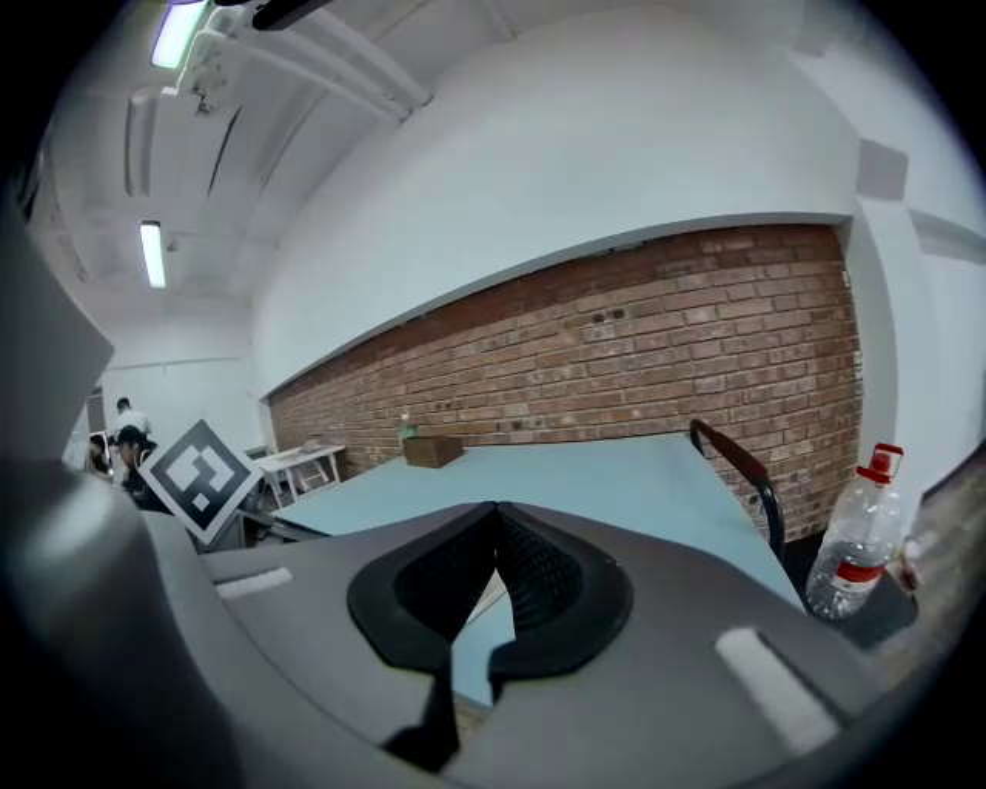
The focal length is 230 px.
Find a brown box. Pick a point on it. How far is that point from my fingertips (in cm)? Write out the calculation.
Where the fingertips would meet: at (482, 498), depth ≈ 10.7 cm
Brown box: at (422, 450), depth ≈ 83.1 cm
Ahead = object depth − fingertip depth = 83.1 − 10.7 = 72.4 cm
Right of the fingertips ≈ -27.0 cm
Down from the fingertips ≈ 17.7 cm
Distance = √(ahead² + right² + down²) = √(72.4² + (-27.0)² + 17.7²) = 79.3 cm
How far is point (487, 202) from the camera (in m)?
0.731
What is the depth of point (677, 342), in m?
0.643
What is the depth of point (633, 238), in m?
0.591
